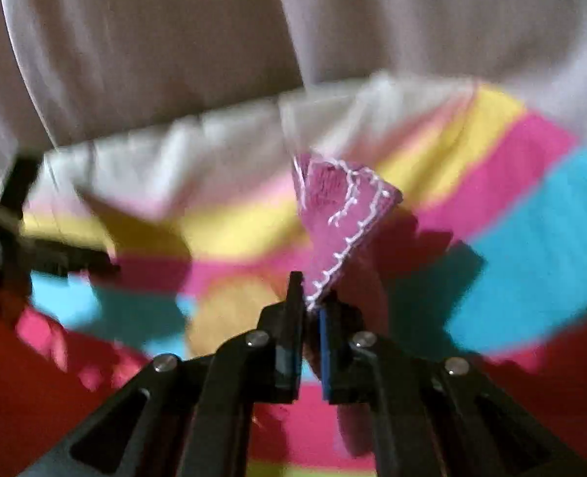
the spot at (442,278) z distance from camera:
16.4 cm
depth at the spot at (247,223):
24.1 cm
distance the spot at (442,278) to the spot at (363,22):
17.3 cm
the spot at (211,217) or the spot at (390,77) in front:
the spot at (390,77)
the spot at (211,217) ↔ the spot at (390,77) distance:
18.1 cm
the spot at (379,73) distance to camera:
18.0 cm
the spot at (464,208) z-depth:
16.5 cm
